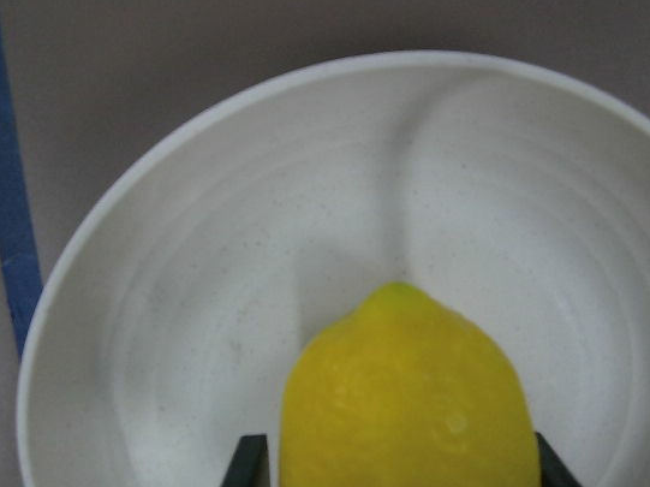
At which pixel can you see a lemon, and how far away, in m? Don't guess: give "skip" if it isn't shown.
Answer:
(399, 439), 0.110 m
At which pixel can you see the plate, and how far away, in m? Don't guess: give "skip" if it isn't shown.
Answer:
(262, 271), 0.154 m
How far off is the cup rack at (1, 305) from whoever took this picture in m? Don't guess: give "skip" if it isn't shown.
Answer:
skip
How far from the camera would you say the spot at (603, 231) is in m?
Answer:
0.150 m
